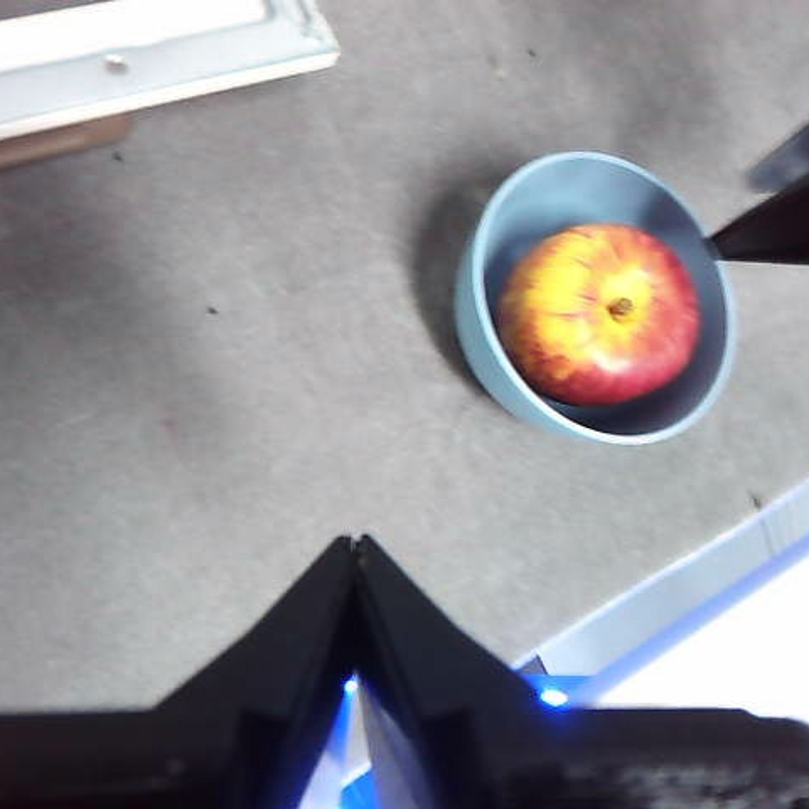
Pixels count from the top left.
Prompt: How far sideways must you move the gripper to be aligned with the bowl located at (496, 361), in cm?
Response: Close to 5.2 cm to the right.

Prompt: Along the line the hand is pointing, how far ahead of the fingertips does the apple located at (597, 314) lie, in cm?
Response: 17.9 cm or so.

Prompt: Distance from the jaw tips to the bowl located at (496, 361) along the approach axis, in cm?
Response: About 16.4 cm.

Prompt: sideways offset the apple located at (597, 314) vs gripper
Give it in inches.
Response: 3.6 in to the right to line up with the apple located at (597, 314).

